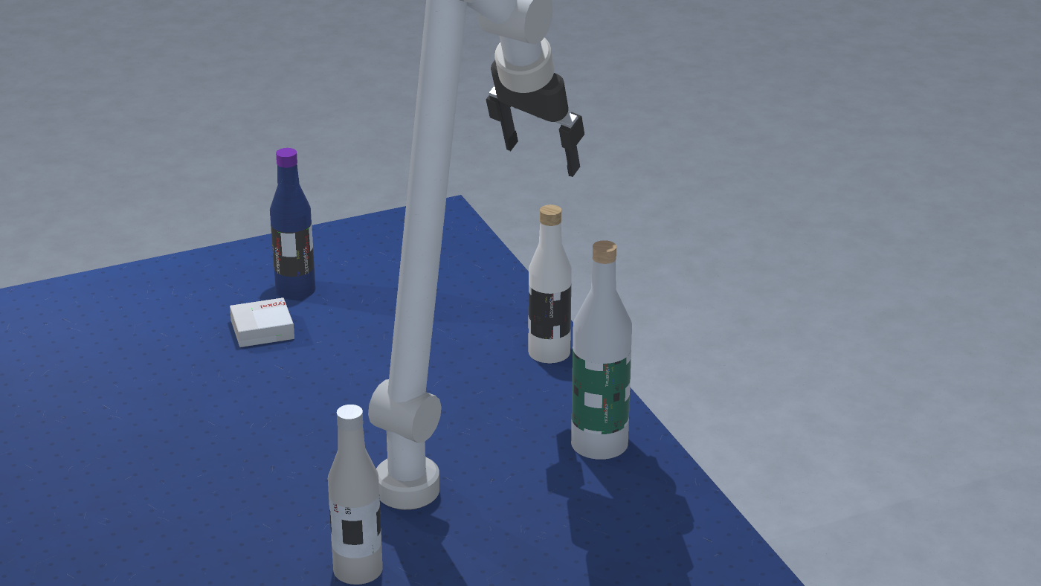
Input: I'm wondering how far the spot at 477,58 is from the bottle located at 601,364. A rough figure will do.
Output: 10 feet
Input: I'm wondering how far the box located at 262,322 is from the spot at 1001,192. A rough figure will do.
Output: 8 feet
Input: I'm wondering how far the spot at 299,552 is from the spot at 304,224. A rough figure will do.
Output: 2 feet
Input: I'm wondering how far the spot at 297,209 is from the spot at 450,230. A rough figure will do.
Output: 1 foot
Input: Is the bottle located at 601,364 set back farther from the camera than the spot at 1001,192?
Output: no
